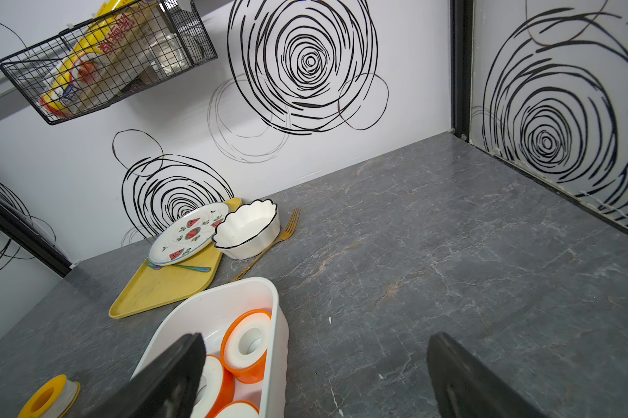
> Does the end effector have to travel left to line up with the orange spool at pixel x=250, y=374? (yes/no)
yes
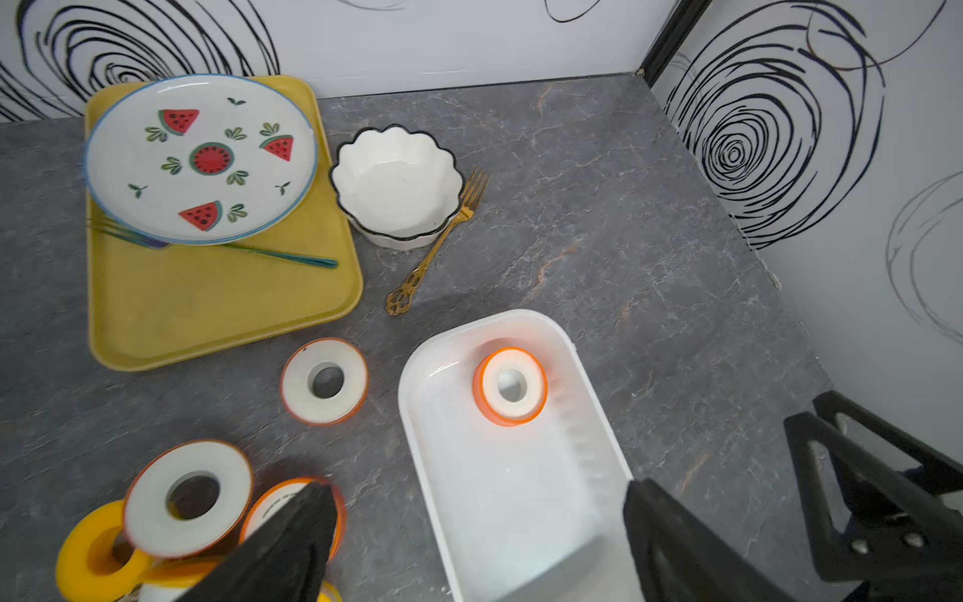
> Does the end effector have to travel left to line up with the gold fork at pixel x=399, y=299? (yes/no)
yes
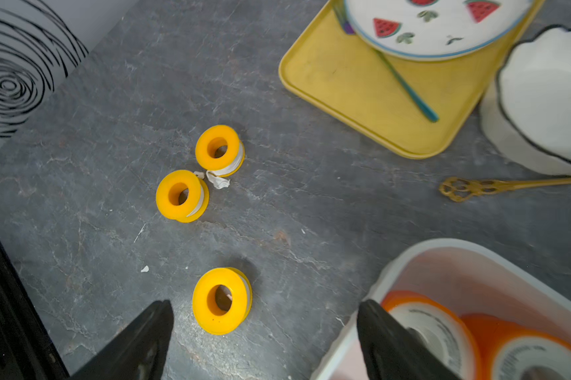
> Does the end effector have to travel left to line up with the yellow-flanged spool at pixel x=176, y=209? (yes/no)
yes
